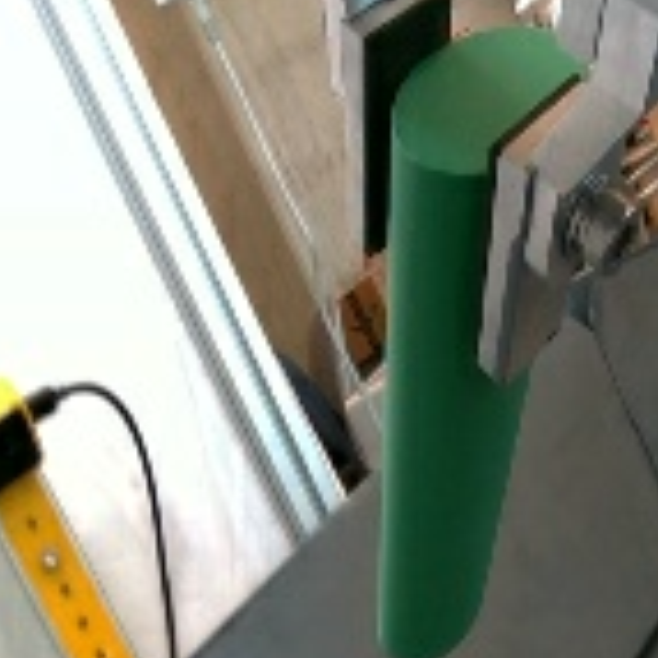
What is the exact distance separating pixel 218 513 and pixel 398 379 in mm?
449

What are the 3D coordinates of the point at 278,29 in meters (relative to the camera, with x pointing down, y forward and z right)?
(-0.986, 3.329, -0.214)

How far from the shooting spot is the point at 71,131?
58.8 centimetres

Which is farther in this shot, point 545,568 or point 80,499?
point 80,499

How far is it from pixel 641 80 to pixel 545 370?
1.691 ft

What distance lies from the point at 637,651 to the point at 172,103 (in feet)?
10.28

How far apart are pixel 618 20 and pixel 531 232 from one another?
25mm

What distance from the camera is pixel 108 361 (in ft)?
1.85

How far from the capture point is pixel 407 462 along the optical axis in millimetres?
161

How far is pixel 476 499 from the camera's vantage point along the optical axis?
165mm

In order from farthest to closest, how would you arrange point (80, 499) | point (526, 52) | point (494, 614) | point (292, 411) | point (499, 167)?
point (292, 411) → point (80, 499) → point (494, 614) → point (526, 52) → point (499, 167)

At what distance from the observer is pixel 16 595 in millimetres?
520

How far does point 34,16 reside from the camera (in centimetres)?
60.1

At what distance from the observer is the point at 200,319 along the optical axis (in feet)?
1.90

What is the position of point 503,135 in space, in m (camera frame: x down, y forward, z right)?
(-0.024, 0.122, 0.030)

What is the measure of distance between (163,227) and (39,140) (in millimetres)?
104

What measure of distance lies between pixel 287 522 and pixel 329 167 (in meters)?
2.81

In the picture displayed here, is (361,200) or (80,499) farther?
(80,499)

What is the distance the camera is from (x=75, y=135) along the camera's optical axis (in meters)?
0.59

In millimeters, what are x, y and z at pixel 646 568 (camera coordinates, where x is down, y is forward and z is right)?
(123, 468, 219)

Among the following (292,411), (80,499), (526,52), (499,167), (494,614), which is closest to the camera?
(499,167)

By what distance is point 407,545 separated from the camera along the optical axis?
0.18 meters
